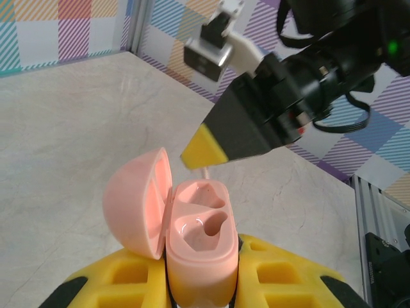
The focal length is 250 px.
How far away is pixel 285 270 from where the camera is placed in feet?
0.216

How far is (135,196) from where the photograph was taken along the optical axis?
6.1 cm

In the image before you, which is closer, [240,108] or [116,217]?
[116,217]

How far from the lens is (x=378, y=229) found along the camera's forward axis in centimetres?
52.6

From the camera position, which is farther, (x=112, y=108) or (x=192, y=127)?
(x=192, y=127)

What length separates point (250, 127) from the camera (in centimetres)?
19.0

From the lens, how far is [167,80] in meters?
0.672

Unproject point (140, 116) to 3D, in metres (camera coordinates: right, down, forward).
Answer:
(-0.124, -0.078, 0.510)

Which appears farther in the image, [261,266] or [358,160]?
[358,160]

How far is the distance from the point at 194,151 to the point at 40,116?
33.9cm

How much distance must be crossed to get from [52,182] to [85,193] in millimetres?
46

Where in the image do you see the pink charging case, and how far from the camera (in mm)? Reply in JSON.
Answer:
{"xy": [200, 256], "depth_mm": 62}

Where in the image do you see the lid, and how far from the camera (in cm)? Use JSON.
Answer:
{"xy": [137, 202], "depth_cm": 6.0}

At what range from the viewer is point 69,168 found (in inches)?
14.10

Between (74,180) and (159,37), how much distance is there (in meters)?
0.548

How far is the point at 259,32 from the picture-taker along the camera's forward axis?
619 millimetres

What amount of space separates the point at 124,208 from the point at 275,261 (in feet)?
0.137

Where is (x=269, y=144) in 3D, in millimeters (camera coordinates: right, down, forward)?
(52, -8, 192)

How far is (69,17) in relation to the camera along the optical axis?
537 mm
